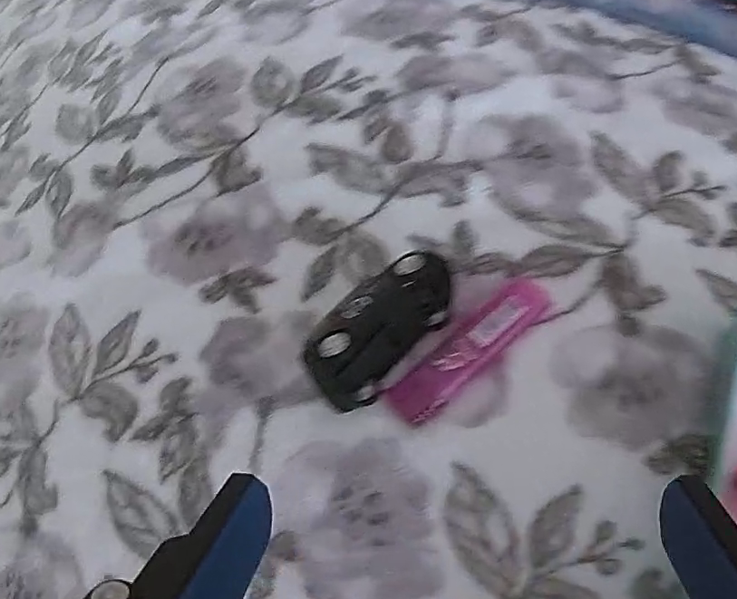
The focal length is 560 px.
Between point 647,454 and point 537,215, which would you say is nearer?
point 647,454

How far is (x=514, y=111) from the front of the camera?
0.292 metres

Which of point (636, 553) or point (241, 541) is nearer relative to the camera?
point (241, 541)

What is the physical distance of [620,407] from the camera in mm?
212

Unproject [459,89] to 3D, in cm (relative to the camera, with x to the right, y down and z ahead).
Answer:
(4.9, -12.1, 30.1)

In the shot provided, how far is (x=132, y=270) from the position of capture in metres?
0.271

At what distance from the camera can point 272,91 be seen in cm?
32.1

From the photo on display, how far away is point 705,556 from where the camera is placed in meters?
0.078

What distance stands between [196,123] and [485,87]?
173 mm

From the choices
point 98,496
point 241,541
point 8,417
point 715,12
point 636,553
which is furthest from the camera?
point 715,12

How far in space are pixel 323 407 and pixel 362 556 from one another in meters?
0.063

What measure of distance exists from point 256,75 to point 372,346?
0.695ft

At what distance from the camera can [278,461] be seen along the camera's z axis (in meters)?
0.220

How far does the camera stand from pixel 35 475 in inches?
8.97

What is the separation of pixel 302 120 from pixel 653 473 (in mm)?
255

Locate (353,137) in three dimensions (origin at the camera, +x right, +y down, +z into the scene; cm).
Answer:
(-1.0, -8.8, 29.4)

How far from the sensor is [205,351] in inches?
9.70
